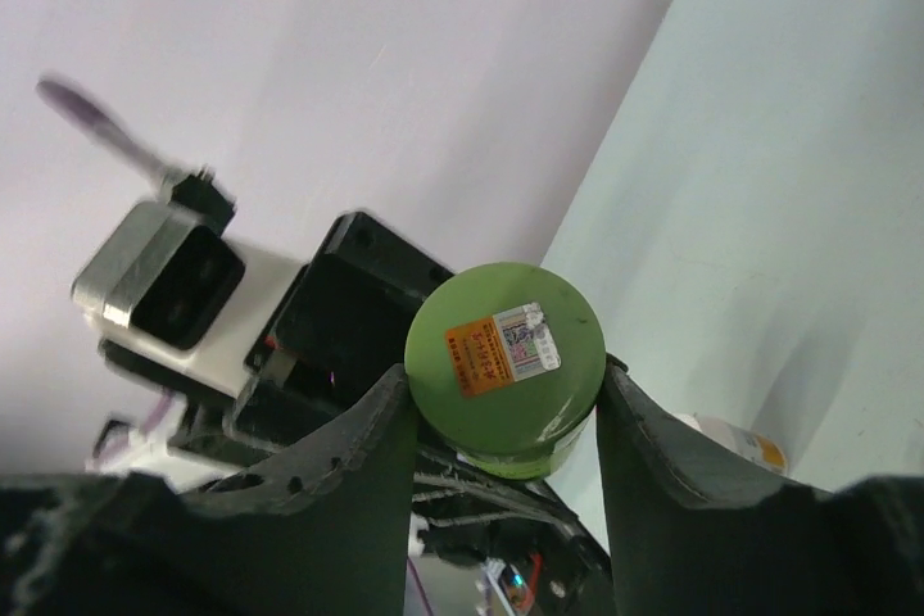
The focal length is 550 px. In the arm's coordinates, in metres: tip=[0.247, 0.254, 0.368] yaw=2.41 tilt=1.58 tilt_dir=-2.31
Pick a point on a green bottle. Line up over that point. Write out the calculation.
Green bottle: pixel (503, 353)
Going straight down, the gripper lands at: (512, 373)
Offset right in the image ≈ 0.014 m
Offset up in the image ≈ -0.007 m (measured parallel to the ground, though from here the point appears above the landing spot)
Image right, in the arm's axes = (cos(yaw), sin(yaw)) = (cos(2.41), sin(2.41)) = (-0.744, 0.668)
Image up, in the arm's axes = (-sin(yaw), cos(yaw)) = (-0.668, -0.744)
Move = offset right × image right + offset up × image up = 0.014 × (-0.744, 0.668) + (-0.007) × (-0.668, -0.744) = (-0.006, 0.015) m
Target = tip + move = (0.247, 0.254) + (-0.006, 0.015) = (0.241, 0.269) m
Distance to move = √((-0.006)² + 0.015²) = 0.016 m
Lined up before moving (within 0.02 m)? 0.016 < 0.02, so yes
